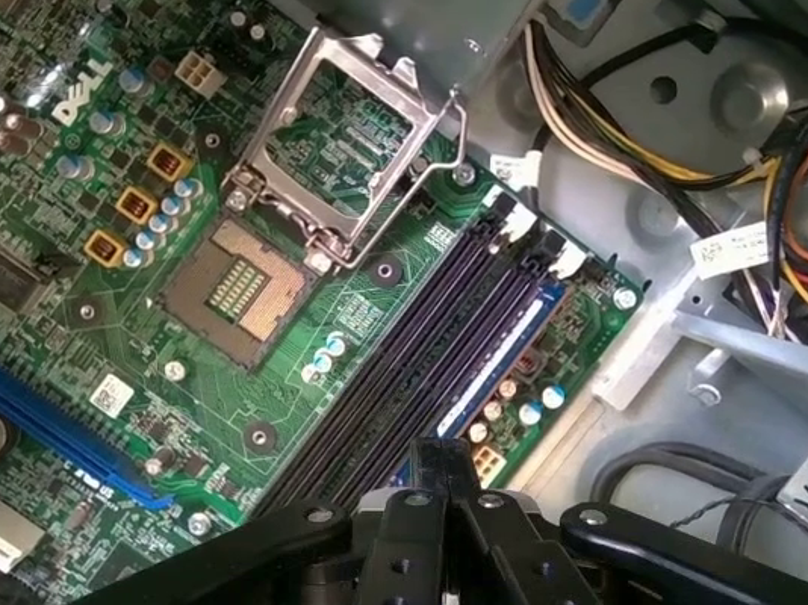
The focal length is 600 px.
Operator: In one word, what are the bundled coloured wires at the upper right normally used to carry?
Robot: Electricity
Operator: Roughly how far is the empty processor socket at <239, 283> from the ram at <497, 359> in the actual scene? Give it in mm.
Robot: Approximately 93 mm
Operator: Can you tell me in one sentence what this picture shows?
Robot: It shows the inside of an open computer case, with a green circuit board, bundles of wires, and a black gripper reaching in from the bottom.
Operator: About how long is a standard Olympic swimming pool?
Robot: 50 metres
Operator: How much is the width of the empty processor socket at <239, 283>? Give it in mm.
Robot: Approximately 40 mm
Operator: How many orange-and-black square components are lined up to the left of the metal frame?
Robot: Three
